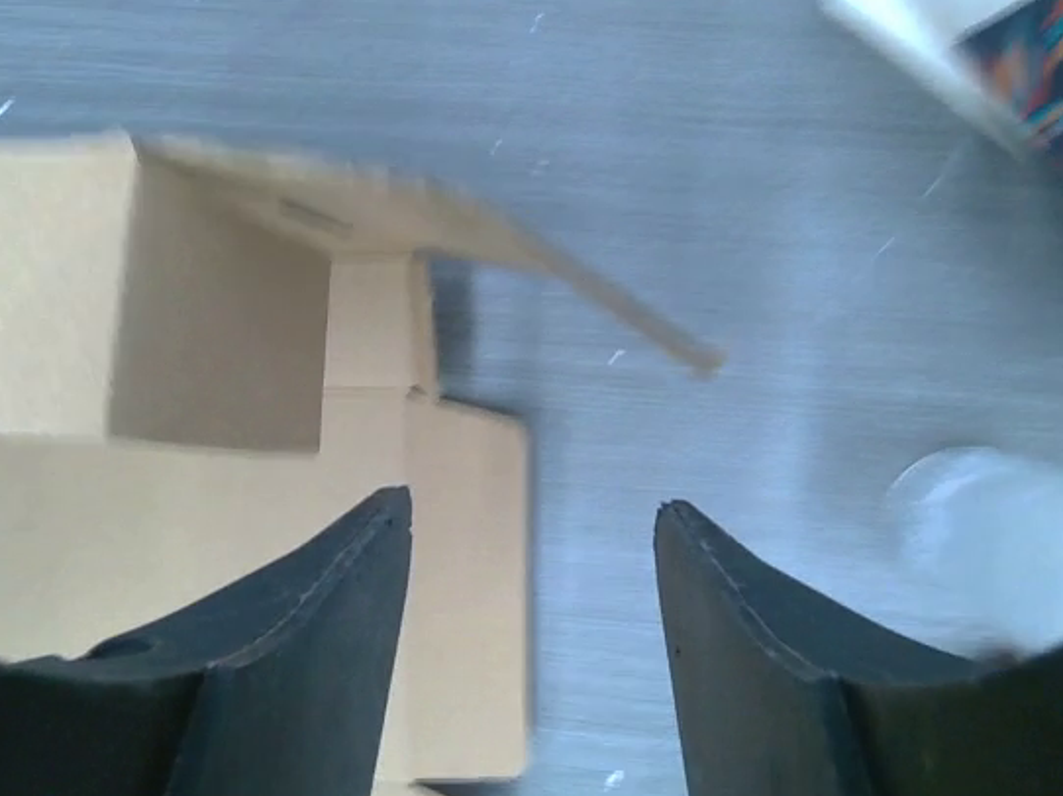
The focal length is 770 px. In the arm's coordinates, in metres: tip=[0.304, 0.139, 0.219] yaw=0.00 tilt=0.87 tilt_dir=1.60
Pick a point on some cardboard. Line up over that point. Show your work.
Cardboard: pixel (177, 348)
Where the gripper would land: (552, 456)
Offset right in the picture ≈ -0.075 m
Offset up in the picture ≈ 0.032 m
Picture right, in the arm's axes = (cos(yaw), sin(yaw)) = (cos(0.00), sin(0.00)) = (1.000, 0.000)
Picture up, in the arm's axes = (-sin(yaw), cos(yaw)) = (0.000, 1.000)
Move = offset right · picture right + offset up · picture up = -0.075 · (1.000, 0.000) + 0.032 · (0.000, 1.000) = (-0.075, 0.032) m
Target = tip + move = (0.304, 0.139) + (-0.075, 0.032) = (0.229, 0.171) m
Distance to move = √((-0.075)² + 0.032²) = 0.082 m
Lined up before the move (within 0.02 m)? 0.082 ≥ 0.02, so no
